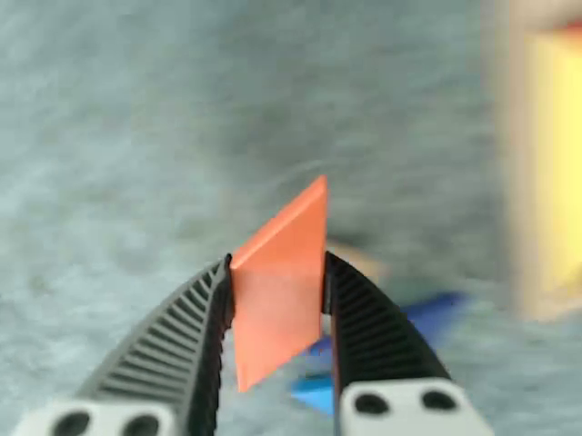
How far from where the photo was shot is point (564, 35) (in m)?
0.116

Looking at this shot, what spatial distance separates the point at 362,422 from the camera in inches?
2.77

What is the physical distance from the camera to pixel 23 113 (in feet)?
0.468

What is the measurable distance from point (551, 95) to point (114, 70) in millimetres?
137

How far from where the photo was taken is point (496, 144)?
0.456 ft

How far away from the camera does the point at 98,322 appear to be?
17.7 centimetres

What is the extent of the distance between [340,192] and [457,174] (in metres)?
0.041

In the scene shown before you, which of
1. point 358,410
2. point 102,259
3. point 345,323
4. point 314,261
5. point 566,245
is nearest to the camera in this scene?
point 358,410

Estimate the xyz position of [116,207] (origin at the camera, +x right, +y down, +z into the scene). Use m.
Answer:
(-0.065, -0.005, 0.156)

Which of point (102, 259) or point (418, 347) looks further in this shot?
point (102, 259)

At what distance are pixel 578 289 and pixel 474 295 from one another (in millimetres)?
35

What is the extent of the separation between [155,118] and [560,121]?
13.0cm

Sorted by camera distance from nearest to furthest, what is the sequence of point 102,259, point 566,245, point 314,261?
point 314,261 → point 566,245 → point 102,259

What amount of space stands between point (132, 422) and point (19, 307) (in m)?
0.138

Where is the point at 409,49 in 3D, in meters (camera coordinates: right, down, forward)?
(0.037, -0.053, 0.128)

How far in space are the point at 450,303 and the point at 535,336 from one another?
4.3 cm

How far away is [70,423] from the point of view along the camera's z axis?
0.233 feet

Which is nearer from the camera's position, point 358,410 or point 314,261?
point 358,410

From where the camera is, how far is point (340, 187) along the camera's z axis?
5.84 inches

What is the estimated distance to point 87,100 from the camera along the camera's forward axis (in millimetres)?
140

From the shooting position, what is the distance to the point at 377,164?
0.473ft

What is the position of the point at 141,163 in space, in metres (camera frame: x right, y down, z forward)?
(-0.053, -0.020, 0.148)

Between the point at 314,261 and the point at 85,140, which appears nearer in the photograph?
the point at 314,261
